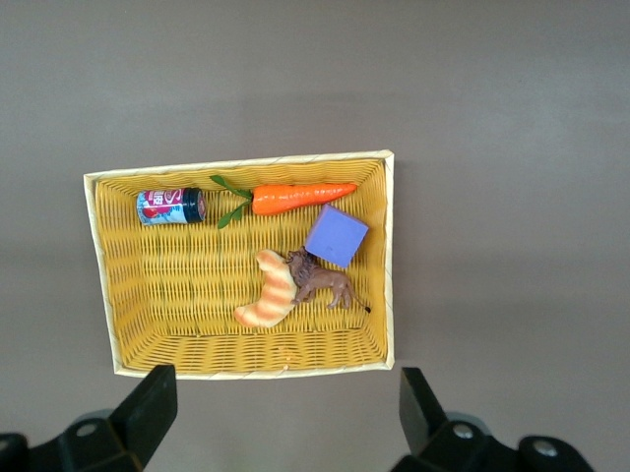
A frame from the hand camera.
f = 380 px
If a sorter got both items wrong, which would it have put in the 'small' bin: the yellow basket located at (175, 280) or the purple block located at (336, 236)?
the yellow basket
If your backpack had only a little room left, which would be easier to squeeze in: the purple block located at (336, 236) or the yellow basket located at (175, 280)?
the purple block
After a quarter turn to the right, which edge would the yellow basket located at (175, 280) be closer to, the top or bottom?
top
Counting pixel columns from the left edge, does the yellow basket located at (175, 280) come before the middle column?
yes
